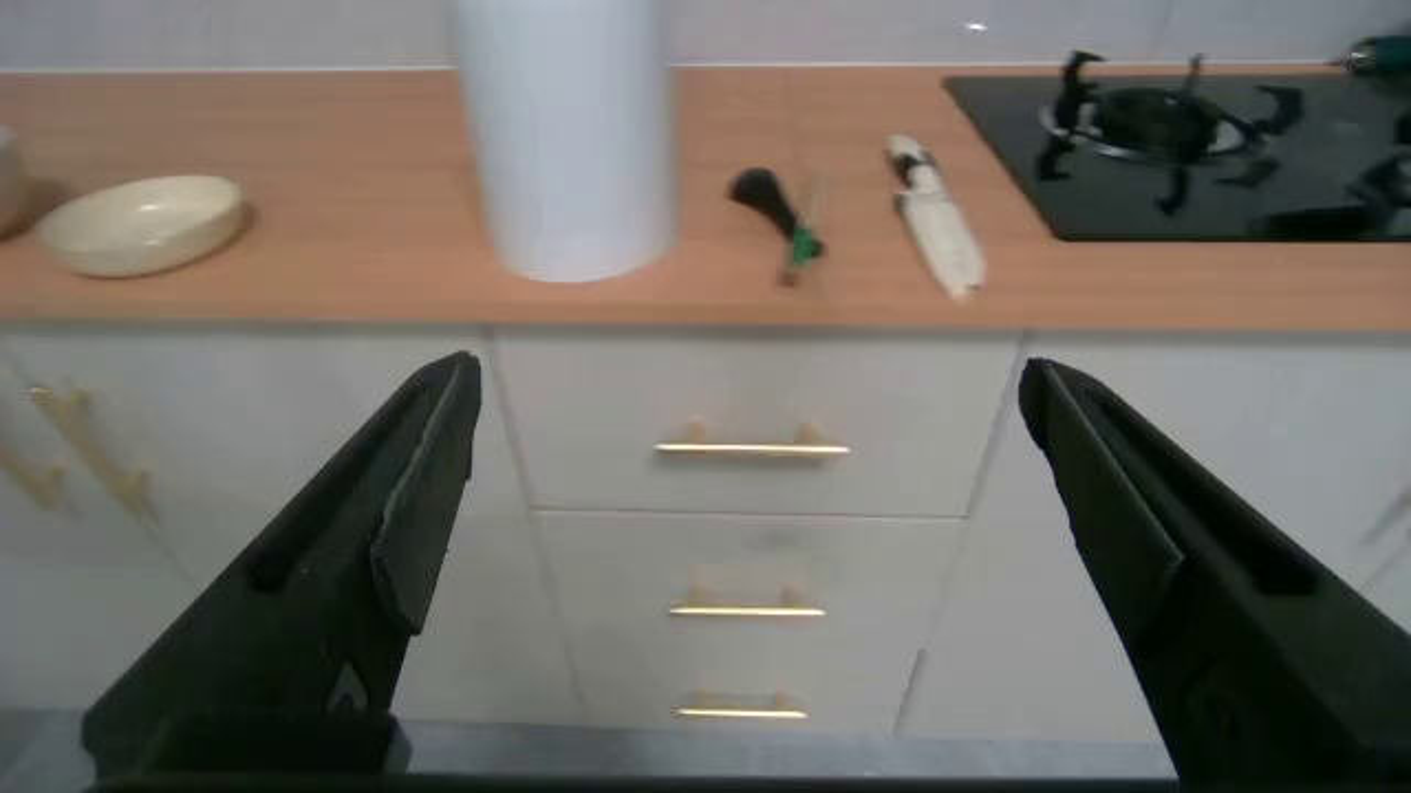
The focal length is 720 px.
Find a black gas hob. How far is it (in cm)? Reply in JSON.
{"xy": [1182, 144], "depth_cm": 65.8}
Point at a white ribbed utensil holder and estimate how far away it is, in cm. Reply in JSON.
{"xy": [561, 133], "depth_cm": 44.2}
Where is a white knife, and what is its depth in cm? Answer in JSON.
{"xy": [933, 208], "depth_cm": 56.1}
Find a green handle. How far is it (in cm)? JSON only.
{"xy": [777, 214], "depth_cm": 56.2}
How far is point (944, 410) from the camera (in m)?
0.554
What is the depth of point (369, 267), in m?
0.522
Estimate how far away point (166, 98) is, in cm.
88.0
